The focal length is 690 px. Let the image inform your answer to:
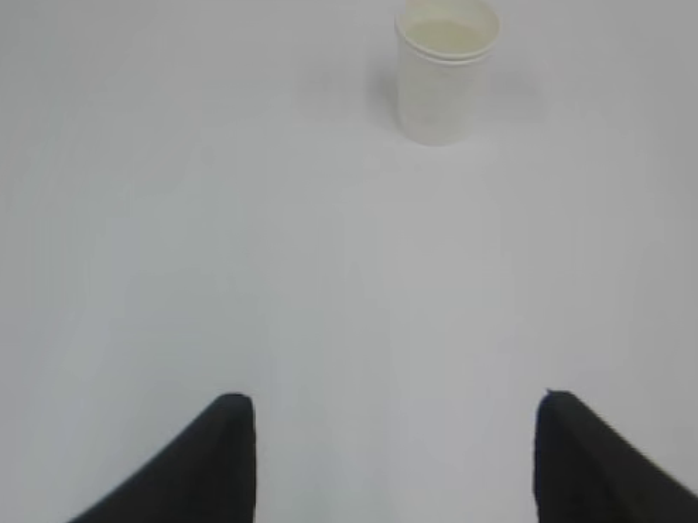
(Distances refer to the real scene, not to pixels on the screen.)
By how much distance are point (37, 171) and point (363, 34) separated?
0.899 ft

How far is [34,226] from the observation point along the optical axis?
1.466ft

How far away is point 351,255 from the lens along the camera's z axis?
1.435 feet

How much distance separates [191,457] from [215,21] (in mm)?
543

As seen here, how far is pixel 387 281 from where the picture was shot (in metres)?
0.42

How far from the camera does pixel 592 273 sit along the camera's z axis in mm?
432

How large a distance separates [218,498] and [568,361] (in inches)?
12.97

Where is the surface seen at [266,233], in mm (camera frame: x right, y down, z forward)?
(-53, -18, 446)

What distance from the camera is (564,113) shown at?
52.4cm

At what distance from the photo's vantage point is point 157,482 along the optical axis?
0.09 meters

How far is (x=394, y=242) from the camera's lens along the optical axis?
445 mm

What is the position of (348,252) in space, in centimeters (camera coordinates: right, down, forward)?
(0.0, -0.6, 43.9)

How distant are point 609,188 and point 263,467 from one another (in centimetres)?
29.9

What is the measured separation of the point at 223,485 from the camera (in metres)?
0.10

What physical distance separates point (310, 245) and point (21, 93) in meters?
0.25

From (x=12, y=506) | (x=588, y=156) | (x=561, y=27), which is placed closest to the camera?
(x=12, y=506)

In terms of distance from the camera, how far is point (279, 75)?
543 millimetres

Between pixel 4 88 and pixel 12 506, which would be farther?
pixel 4 88

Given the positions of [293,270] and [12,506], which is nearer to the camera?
[12,506]

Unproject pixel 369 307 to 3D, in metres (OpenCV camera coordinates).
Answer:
(0.012, 0.027, 0.414)

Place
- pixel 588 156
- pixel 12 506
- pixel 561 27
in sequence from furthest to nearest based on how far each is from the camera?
1. pixel 561 27
2. pixel 588 156
3. pixel 12 506

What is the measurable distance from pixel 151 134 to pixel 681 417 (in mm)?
386
